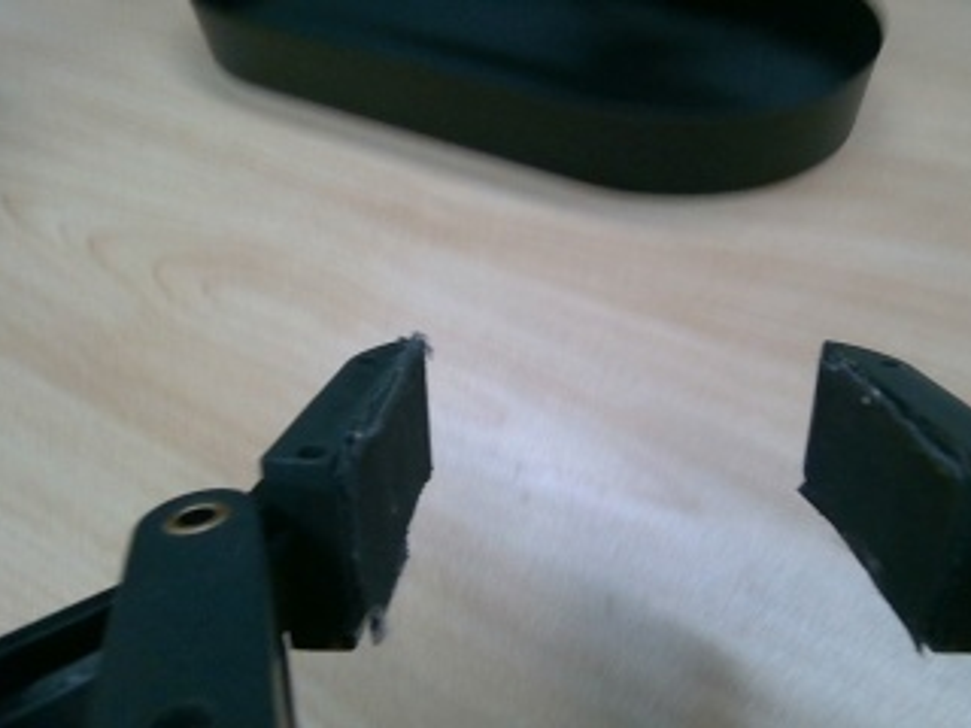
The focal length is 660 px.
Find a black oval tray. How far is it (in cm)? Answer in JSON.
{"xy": [711, 128], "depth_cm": 19.7}
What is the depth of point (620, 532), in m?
0.140
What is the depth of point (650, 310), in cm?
18.3
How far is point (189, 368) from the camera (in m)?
0.172
